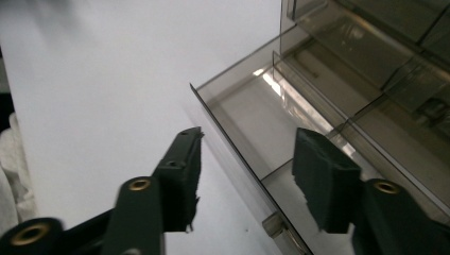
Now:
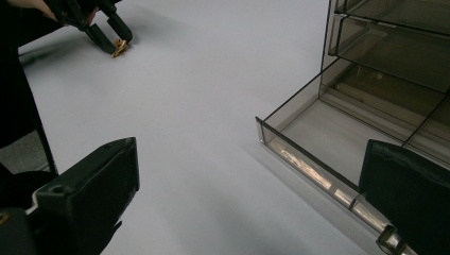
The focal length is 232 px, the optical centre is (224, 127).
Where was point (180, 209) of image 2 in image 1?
[116, 161]
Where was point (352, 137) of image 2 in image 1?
[292, 115]
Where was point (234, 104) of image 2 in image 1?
[189, 58]
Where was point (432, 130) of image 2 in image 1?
[371, 120]
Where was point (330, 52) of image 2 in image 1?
[288, 16]
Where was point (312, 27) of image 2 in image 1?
out of view
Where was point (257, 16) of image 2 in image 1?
out of view
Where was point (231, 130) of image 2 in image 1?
[179, 88]
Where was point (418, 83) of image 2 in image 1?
[361, 73]
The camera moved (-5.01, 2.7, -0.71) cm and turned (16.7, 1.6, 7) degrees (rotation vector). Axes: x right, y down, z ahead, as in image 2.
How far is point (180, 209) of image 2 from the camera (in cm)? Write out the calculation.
In image 1: (116, 161)
Lens distortion: small
With the camera's turn undone = (116, 161) rotated by (-16.7, -1.6, -7) degrees = (106, 252)
Parallax in x = 106 − 180 = -74 px
Pixels from centre = 106 − 224 = -118 px
Depth = (focal length × move right − pixels from centre × move ahead) / parallax = (232 × (-5.01) − (-118) × (-0.71)) / (-74) = (-1162.32 − 83.78) / (-74) = -1246.1 / (-74) = 16.8 cm
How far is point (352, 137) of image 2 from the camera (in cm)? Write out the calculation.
In image 1: (292, 115)
Lens distortion: small
With the camera's turn undone = (292, 115) rotated by (-16.7, -1.6, -7) degrees = (289, 175)
Parallax in x = 289 − 352 = -63 px
Pixels from centre = 289 − 224 = 65 px
Depth = (focal length × move right − pixels from centre × move ahead) / parallax = (232 × (-5.01) − 65 × (-0.71)) / (-63) = (-1162.32 − (-46.15)) / (-63) = -1116.17 / (-63) = 17.7 cm
